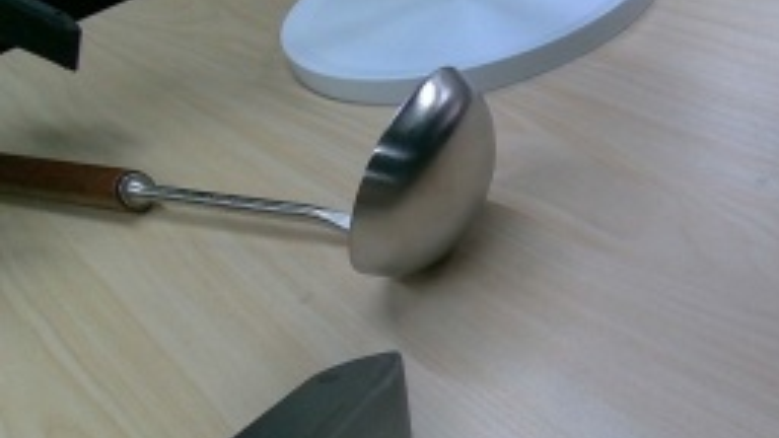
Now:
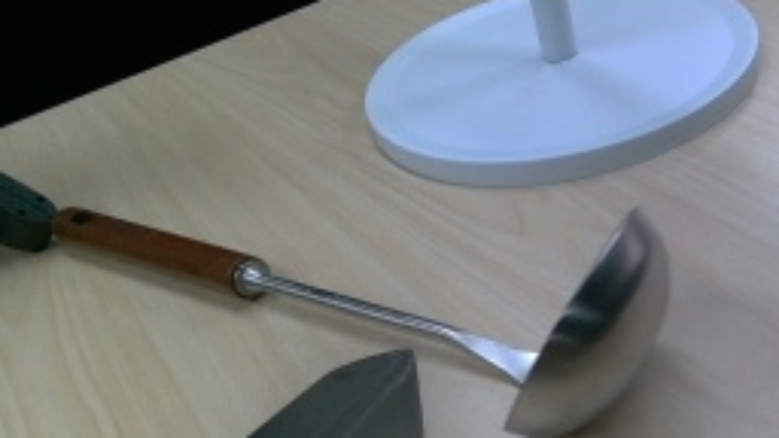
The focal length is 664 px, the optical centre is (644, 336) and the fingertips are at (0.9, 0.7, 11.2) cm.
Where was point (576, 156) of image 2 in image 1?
[483, 67]
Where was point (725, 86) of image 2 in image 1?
out of view
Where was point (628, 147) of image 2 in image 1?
[532, 56]
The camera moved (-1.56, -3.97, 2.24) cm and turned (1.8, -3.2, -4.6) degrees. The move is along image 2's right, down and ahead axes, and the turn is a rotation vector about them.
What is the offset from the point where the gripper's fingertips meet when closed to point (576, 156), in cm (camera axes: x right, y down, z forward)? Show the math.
Same point in image 1: (483, 67)
Lens distortion: small
With the camera's turn undone = (483, 67) rotated by (-1.8, 3.2, 4.6) degrees = (544, 83)
Parallax in y = 83 - 156 = -73 px
Pixels from centre = 83 - 336 = -253 px
Depth = (focal length * move down - pixels from centre * move ahead) / parallax = (664 * (-3.97) - (-253) * 2.24) / (-73) = (-2636.08 - (-566.72)) / (-73) = -2069.36 / (-73) = 28.3 cm
Right of the camera = (x - centre x) * depth / focal length = (576 - 644) * 28.3 / 664 = -2.9 cm
Down from the camera = (y - centre y) * depth / focal length = (156 - 336) * 28.3 / 664 = -7.7 cm
Offset = (right, down, depth) - fingertips = (-2.9, -7.7, 28.3) - (0.9, 0.7, 11.2) = (-3.8, -8.4, 17.1) cm
If I closed now, would that point be between the fingertips? no
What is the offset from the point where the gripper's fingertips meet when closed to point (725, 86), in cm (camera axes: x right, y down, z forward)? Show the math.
Same point in image 1: out of view, so can't triangulate
Depth by eye: about 30.0 cm
Right of the camera = (x - centre x) * depth / focal length = (725 - 644) * 30.0 / 664 = 3.7 cm
Down from the camera = (y - centre y) * depth / focal length = (86 - 336) * 30.0 / 664 = -11.3 cm
Offset = (right, down, depth) - fingertips = (3.7, -11.3, 30.0) - (0.9, 0.7, 11.2) = (2.8, -12.0, 18.8) cm
If I closed now, would that point be between the fingertips? no
